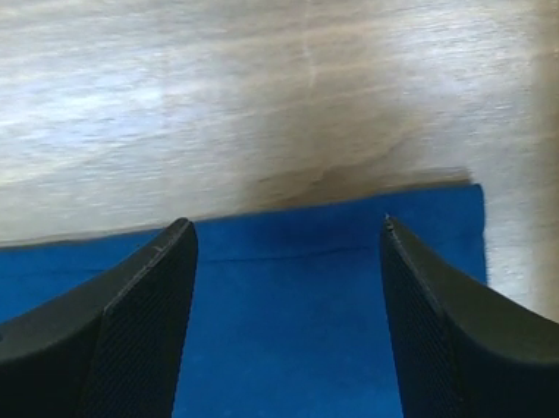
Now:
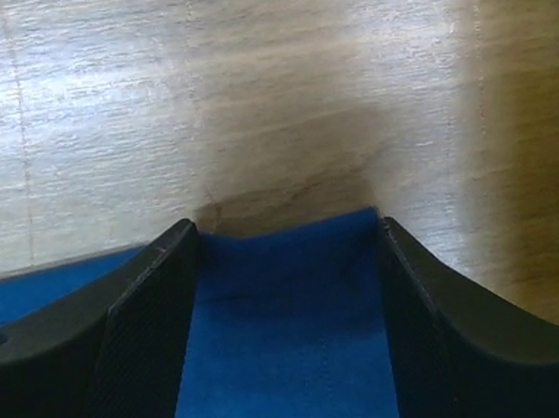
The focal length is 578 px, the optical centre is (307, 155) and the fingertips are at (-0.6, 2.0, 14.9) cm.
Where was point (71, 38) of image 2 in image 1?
[209, 10]
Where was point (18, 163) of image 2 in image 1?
[158, 114]
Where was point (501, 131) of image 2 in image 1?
out of view
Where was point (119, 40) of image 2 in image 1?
[249, 12]
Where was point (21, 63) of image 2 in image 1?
[167, 30]
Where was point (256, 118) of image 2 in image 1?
[361, 81]
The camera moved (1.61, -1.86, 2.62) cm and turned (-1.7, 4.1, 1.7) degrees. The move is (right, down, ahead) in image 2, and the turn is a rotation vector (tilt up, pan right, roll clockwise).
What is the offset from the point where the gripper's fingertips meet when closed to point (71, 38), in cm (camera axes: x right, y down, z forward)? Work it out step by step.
Same point in image 1: (209, 10)
Lens distortion: small
Without the rotation = (209, 10) rotated by (1.7, -4.1, -1.7) degrees = (160, -7)
Disparity in x = 160 − 71 = 89 px
Pixels from centre = 160 − 307 = -147 px
Depth = (focal length × move right − pixels from centre × move ahead) ÷ disparity = (578 × 1.61 − (-147) × 2.62) ÷ 89 = (930.58 − (-385.14)) ÷ 89 = 1315.72 ÷ 89 = 14.8 cm
Right of the camera = (x − centre x) × depth ÷ focal length = (71 − 307) × 14.8 ÷ 578 = -6.0 cm
Down from the camera = (y − centre y) × depth ÷ focal length = (38 − 155) × 14.8 ÷ 578 = -3.0 cm
Offset = (right, down, depth) − fingertips = (-6.0, -3.0, 14.8) − (-0.6, 2.0, 14.9) = (-5.4, -5.0, -0.1) cm
Between the fingers? no
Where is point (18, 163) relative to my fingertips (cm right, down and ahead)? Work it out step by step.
Same point in image 1: (158, 114)
Lens distortion: small
Without the rotation = (158, 114) rotated by (1.7, -4.1, -1.7) degrees = (111, 101)
Disparity in x = 111 − 18 = 93 px
Pixels from centre = 111 − 307 = -196 px
Depth = (focal length × move right − pixels from centre × move ahead) ÷ disparity = (578 × 1.61 − (-196) × 2.62) ÷ 93 = (930.58 − (-513.52)) ÷ 93 = 1444.1 ÷ 93 = 15.5 cm
Right of the camera = (x − centre x) × depth ÷ focal length = (18 − 307) × 15.5 ÷ 578 = -7.8 cm
Down from the camera = (y − centre y) × depth ÷ focal length = (163 − 155) × 15.5 ÷ 578 = 0.2 cm
Offset = (right, down, depth) − fingertips = (-7.8, 0.2, 15.5) − (-0.6, 2.0, 14.9) = (-7.2, -1.8, 0.6) cm
Between the fingers? no
